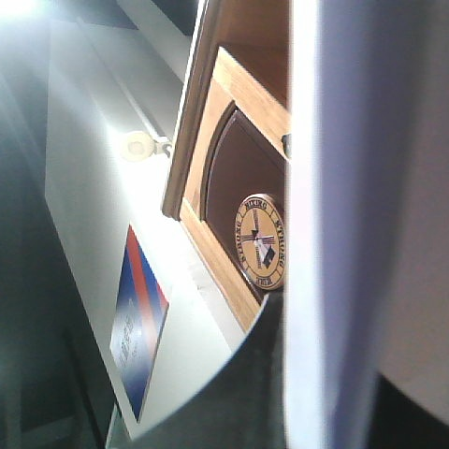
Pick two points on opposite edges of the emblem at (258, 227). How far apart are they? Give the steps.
Real span: about 15.6 cm
Edges: (255, 194), (264, 289)
Apparent span = sqrt((264 - 255)^2 + (289 - 194)^2) = 95 px
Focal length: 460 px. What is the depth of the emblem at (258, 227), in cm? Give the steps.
Distance from the camera = focal length * real span / apparent span = 460 * 15.6 / 95 = 75.5 cm
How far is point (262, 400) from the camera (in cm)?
7.2
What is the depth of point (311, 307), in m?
0.11
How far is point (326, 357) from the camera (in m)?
0.08
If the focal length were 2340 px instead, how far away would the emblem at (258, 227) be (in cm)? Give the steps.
Distance from the camera = focal length * real span / apparent span = 2340 * 15.6 / 95 = 384.3 cm
